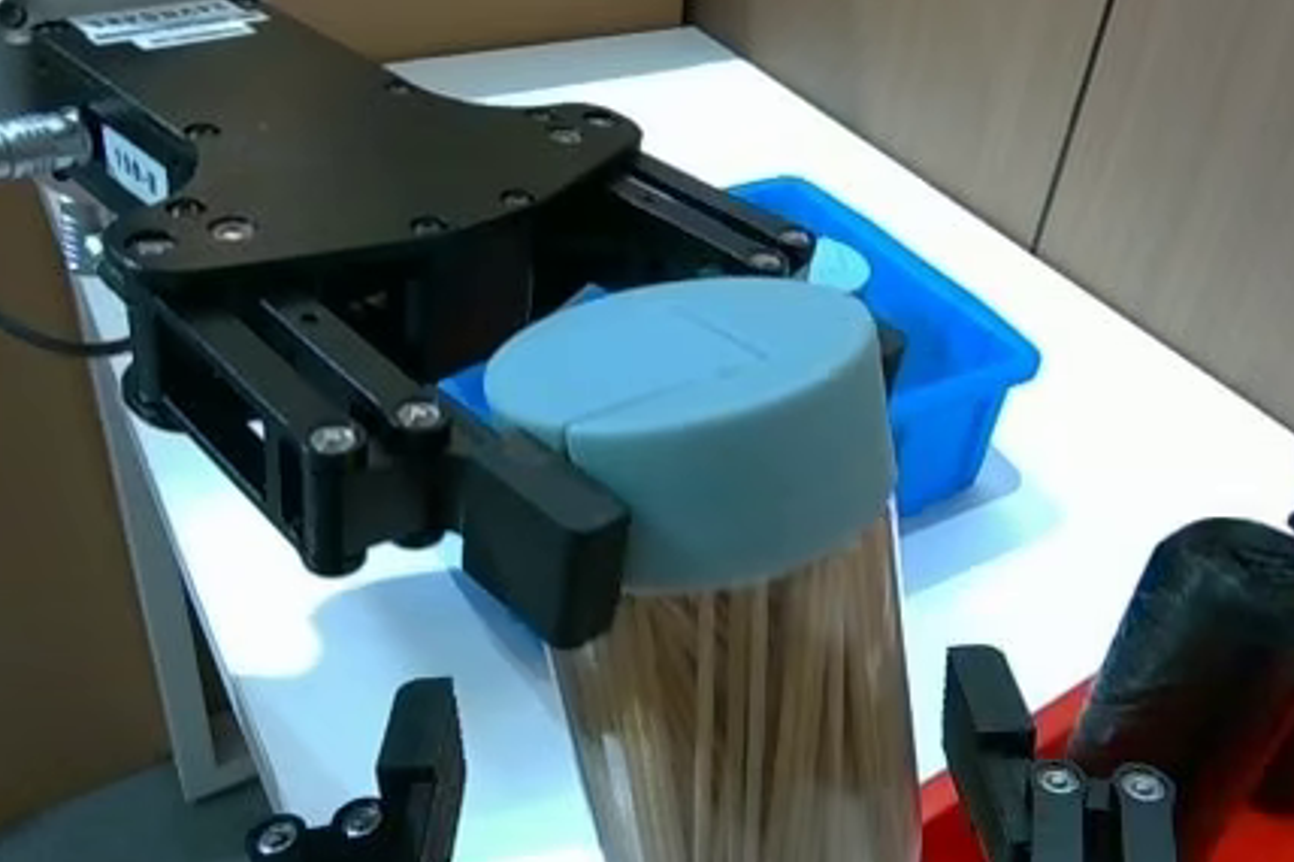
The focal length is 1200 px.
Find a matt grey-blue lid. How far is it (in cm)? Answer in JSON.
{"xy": [696, 418], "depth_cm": 12.8}
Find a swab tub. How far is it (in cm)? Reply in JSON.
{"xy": [739, 718], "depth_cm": 14.1}
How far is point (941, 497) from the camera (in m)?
0.53
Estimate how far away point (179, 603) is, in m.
0.93
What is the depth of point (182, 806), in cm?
102.8
